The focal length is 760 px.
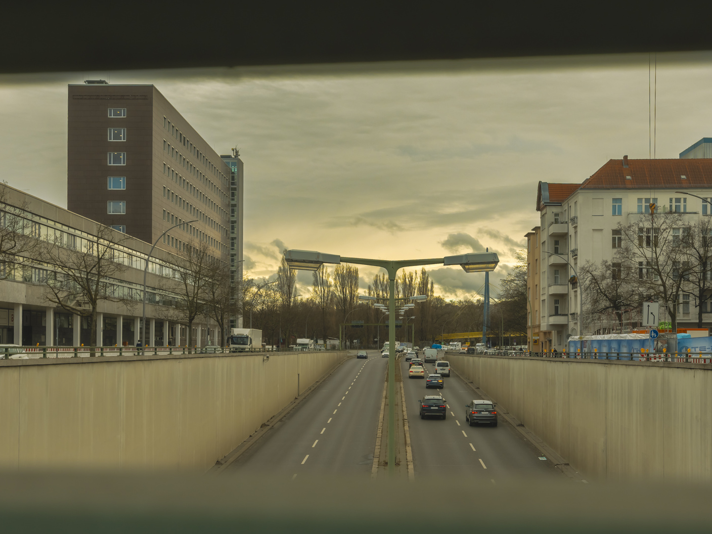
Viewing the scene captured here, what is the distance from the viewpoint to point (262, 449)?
126 ft

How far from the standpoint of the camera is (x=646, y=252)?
196ft

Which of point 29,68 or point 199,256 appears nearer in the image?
point 29,68

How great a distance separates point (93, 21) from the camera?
297cm

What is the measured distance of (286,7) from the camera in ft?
9.47

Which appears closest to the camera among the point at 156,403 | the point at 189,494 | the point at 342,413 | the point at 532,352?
the point at 189,494

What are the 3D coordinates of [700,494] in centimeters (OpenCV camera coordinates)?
(102, 67, 218)

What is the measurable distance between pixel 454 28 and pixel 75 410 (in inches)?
737

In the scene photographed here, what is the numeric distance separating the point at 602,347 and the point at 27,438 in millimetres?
40418

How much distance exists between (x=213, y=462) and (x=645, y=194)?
48593 millimetres

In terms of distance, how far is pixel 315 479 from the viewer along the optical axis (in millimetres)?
2365

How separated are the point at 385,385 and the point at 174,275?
81.6 ft

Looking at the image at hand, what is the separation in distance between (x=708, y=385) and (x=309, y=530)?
18.8 m

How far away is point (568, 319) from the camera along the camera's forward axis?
232 feet

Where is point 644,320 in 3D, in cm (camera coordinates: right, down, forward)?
(1445, 267, 3723)

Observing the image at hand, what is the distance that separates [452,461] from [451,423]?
46.6ft

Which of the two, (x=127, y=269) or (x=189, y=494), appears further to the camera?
(x=127, y=269)

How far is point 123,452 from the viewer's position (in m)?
22.3

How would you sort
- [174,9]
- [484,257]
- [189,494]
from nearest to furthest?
[189,494]
[174,9]
[484,257]

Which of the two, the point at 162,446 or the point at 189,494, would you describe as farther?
the point at 162,446

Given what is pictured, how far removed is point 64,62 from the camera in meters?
3.26

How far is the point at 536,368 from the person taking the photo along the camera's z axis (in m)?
43.1

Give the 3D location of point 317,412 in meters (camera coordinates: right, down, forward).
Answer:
(-2.68, 10.13, 53.10)
